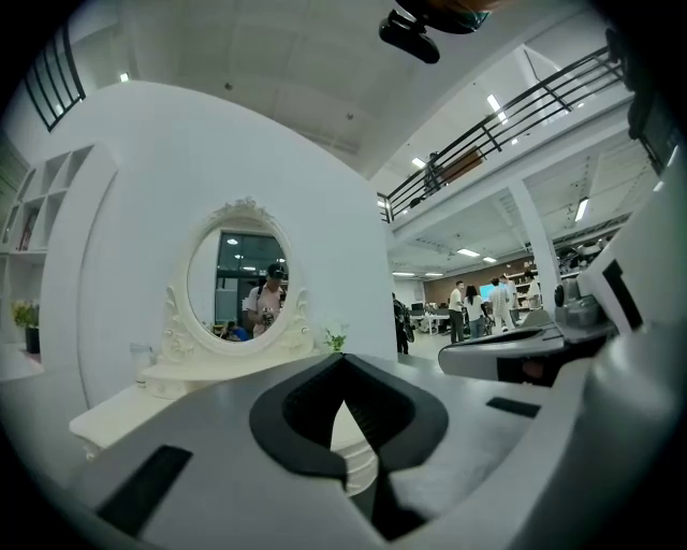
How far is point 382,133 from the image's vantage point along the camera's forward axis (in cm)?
346.6

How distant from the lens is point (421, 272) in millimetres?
4962

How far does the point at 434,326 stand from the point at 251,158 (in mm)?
6957

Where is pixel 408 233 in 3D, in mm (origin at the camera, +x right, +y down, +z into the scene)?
(1408, -893, 3331)

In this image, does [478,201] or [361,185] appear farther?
[478,201]

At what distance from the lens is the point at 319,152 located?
1.05 m

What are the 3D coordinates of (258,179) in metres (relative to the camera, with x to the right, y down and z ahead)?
(-0.471, -0.526, 0.767)

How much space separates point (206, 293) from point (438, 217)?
133.15 inches

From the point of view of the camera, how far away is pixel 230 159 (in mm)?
705

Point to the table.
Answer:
(119, 414)

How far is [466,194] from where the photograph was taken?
7.055 feet

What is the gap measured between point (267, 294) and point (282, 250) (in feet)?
0.72

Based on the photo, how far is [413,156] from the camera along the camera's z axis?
3.88 m

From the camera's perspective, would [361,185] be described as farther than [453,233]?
No

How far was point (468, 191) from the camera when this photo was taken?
2.10 meters

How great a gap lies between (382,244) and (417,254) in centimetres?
375.1

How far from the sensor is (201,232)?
0.57 meters

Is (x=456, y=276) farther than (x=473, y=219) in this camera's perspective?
Yes
